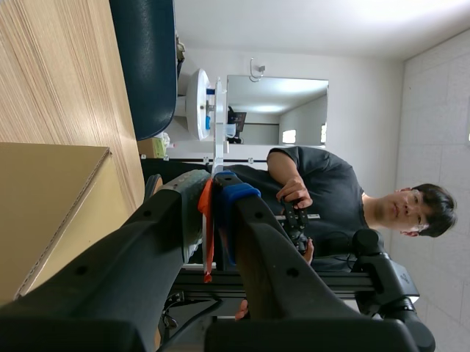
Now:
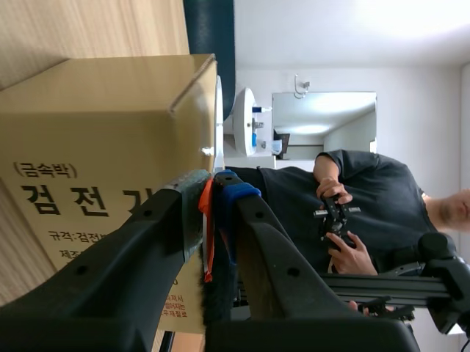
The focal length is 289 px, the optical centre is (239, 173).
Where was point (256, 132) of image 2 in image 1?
[210, 115]
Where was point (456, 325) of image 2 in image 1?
[376, 314]
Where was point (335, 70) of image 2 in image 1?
[290, 55]
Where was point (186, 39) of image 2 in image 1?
[114, 51]
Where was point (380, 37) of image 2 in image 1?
[334, 27]
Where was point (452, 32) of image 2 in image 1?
[397, 29]
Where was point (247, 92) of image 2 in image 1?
[200, 73]
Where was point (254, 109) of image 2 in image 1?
[208, 91]
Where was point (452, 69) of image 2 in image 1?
[396, 62]
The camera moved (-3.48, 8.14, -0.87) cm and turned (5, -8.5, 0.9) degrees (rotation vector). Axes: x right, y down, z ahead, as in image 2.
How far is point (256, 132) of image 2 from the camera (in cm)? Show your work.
In image 1: (210, 115)
Lens distortion: small
Without the rotation = (210, 115) rotated by (-5, 8.5, -0.9) degrees = (252, 141)
Shift in y = 141 - 132 = 9 px, too small to triangulate
Depth by eye ≈ 261.7 cm
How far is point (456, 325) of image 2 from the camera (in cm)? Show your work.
In image 1: (376, 314)
Lens distortion: small
Without the rotation = (376, 314) rotated by (-5, 8.5, -0.9) degrees = (445, 359)
Shift in y = 359 - 325 = 34 px
Pixels from centre = 359 - 173 = 186 px
Depth = (focal length × move down - pixels from centre × move ahead) / shift = (289 × 8.14 - 186 × (-0.87)) / 34 = (2352.46 - (-161.82)) / 34 = 2514.28 / 34 = 73.9 cm
